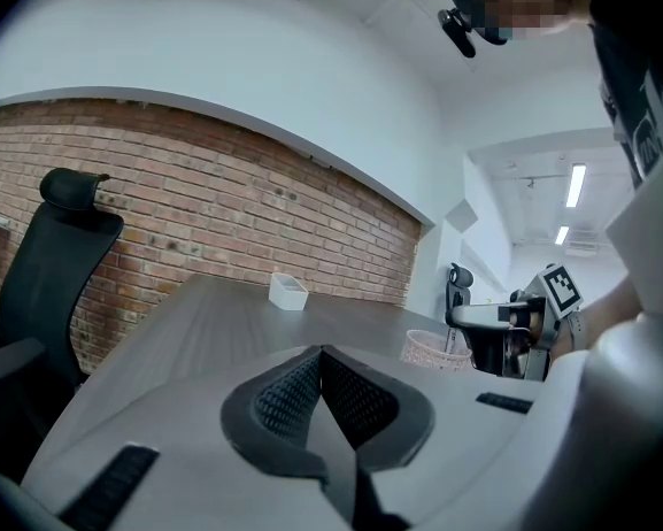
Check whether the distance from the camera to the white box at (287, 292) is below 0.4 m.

No.

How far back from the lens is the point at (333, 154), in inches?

Approximately 29 in.

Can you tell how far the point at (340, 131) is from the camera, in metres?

Approximately 0.74 m.

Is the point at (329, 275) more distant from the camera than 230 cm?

No.

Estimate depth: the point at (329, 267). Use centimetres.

Approximately 95 cm.

